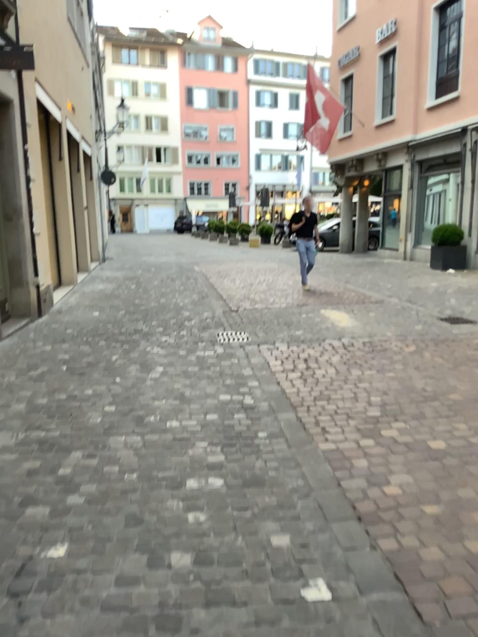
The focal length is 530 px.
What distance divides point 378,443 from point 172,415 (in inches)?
54.2

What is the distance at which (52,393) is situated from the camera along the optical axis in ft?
12.7

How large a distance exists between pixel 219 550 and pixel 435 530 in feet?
3.06

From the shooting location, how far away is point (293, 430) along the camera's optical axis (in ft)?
11.1

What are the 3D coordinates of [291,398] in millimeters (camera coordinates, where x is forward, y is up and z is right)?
(3938, -649, 399)

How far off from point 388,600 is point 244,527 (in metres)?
0.67

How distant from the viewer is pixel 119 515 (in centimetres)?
236

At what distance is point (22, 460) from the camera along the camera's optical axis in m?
2.92

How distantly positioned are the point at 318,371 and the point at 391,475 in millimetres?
1727

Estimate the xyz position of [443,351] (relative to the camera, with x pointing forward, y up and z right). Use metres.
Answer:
(4.77, -0.36, 1.86)

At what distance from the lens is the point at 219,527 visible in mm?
2295

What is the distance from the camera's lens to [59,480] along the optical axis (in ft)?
8.85

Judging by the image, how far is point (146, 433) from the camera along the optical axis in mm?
3322

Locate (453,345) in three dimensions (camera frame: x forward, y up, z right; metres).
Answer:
(4.89, -0.32, 2.00)

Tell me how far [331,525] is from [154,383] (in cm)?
214

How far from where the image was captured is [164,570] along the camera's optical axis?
78.4 inches

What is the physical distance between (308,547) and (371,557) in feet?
0.82

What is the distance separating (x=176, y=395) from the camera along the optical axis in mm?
3941
